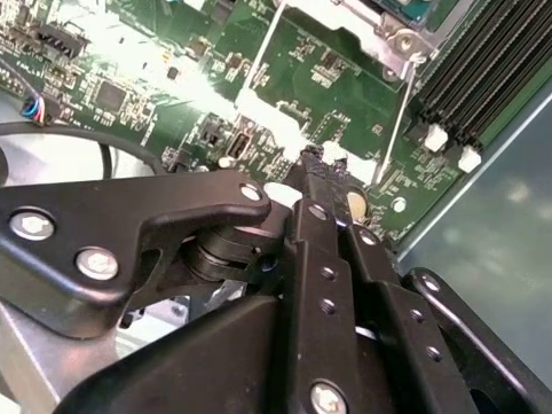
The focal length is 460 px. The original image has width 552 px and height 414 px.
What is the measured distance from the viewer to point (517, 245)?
0.179 meters

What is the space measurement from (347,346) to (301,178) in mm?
83

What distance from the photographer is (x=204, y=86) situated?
20.0 centimetres

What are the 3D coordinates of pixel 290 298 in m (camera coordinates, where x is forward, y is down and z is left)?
(0.083, 0.017, -0.003)

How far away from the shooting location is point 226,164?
20.8cm

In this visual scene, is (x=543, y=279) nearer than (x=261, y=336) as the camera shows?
No

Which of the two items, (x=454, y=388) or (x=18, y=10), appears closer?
(x=454, y=388)

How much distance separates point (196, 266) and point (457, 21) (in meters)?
0.151

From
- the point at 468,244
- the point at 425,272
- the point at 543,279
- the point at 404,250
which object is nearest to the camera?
the point at 425,272

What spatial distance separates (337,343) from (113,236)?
0.042 meters

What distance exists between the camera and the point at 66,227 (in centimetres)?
7.4

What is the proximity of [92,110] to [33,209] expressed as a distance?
5.66 inches

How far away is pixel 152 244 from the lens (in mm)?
91

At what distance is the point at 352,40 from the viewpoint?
0.192m

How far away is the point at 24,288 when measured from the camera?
6.6cm

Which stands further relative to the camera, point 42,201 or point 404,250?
point 404,250

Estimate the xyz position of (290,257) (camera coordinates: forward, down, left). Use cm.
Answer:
(9.9, 1.1, -0.3)

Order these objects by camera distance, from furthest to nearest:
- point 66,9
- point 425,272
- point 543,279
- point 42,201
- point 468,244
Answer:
point 468,244 > point 66,9 > point 543,279 > point 425,272 > point 42,201

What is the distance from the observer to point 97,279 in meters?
0.068

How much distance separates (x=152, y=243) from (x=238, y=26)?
0.416 ft

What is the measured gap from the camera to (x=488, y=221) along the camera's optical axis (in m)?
0.199

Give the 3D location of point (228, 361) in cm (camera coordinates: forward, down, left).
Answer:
(6.9, 2.4, 0.7)

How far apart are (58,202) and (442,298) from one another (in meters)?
0.090
